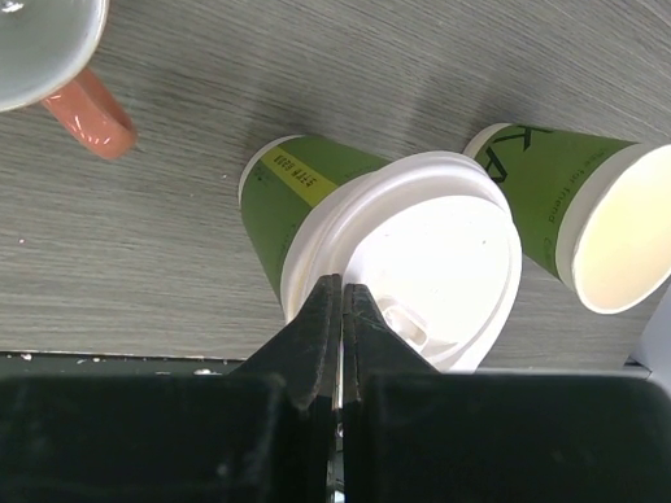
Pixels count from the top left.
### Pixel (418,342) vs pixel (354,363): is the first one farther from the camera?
yes

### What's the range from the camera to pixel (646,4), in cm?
around 32.1cm

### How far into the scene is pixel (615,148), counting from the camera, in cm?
around 23.0cm

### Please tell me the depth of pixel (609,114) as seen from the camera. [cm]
around 35.2cm

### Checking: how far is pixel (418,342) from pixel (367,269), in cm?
around 3.8cm

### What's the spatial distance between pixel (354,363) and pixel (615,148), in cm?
around 20.3cm

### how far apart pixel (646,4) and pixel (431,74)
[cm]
around 17.2cm

